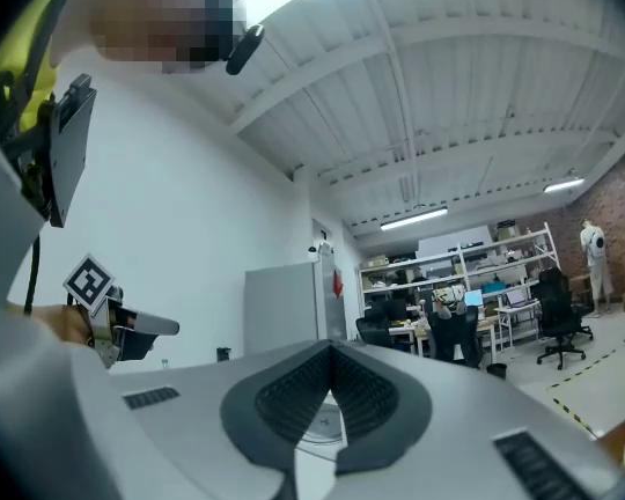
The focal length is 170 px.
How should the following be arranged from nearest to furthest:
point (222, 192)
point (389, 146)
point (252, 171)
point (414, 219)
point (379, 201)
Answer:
point (222, 192) < point (252, 171) < point (389, 146) < point (414, 219) < point (379, 201)

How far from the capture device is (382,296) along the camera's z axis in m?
3.640

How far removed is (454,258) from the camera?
8.834 ft

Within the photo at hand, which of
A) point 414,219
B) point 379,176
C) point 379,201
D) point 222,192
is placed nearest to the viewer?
point 222,192

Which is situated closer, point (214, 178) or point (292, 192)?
point (214, 178)

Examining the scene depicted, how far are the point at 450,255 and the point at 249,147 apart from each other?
11.107ft

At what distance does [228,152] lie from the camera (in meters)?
1.313

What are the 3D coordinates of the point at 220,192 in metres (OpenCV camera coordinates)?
(-0.684, -0.421, 1.204)

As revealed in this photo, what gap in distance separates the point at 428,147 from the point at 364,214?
1.789 metres

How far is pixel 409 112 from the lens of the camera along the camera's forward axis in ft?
3.657

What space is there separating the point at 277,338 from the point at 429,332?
1.617 meters

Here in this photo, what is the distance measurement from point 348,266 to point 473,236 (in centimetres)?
308.9

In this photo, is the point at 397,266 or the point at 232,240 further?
the point at 397,266

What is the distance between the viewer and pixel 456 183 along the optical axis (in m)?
2.258

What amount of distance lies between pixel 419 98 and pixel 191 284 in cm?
233.6

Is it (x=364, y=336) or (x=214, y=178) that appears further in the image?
(x=364, y=336)

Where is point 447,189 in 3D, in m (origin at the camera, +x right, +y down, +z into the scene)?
(2.306, -1.077, 2.427)

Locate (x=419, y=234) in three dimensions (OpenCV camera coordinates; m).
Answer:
(2.260, -0.342, 3.296)

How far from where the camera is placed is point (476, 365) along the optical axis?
42.53 inches

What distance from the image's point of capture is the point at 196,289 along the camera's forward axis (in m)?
0.931

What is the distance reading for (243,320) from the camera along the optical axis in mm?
1148

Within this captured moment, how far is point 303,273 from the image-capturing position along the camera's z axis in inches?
38.20

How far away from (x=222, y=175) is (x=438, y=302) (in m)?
2.176
